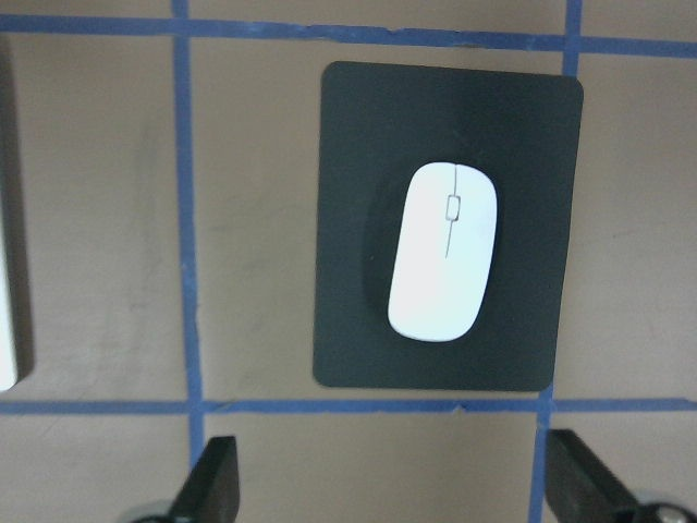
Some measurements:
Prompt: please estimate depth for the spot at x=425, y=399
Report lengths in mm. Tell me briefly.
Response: Its depth is about 342 mm.

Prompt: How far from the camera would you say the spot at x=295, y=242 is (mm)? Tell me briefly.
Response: That's 319 mm.

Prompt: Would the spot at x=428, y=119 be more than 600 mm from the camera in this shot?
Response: nope

